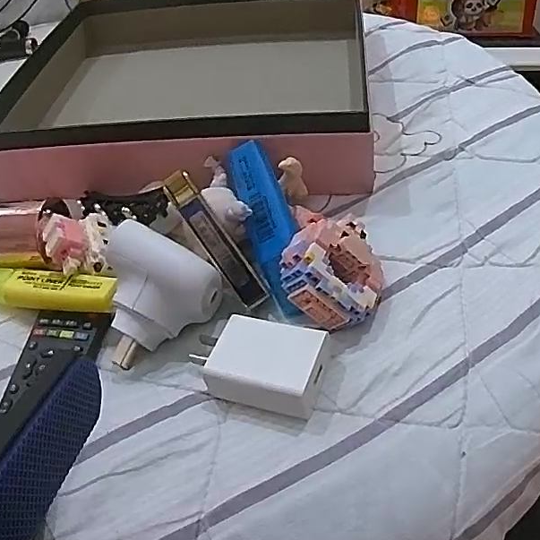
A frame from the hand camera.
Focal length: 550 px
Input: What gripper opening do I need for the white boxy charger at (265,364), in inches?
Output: Around 2.1 inches.
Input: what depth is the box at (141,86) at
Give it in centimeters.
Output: Around 46.0 centimeters.
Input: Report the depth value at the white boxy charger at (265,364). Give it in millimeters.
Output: Around 240 millimeters.
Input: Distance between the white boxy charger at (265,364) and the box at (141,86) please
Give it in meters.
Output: Around 0.312 meters.
